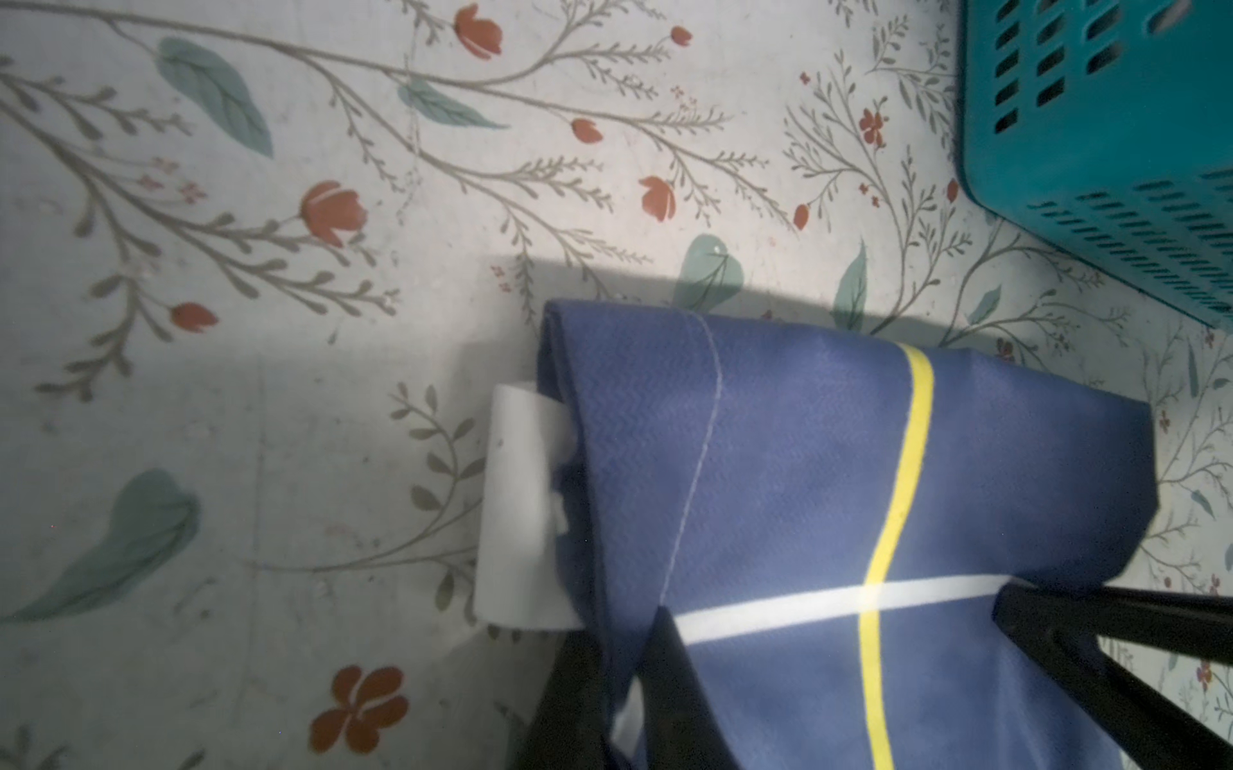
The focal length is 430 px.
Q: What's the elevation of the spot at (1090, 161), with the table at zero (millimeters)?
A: 39 mm.
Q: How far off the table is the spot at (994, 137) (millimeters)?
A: 16 mm.
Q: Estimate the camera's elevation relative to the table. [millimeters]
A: 102 mm.
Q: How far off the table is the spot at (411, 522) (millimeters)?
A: 0 mm.
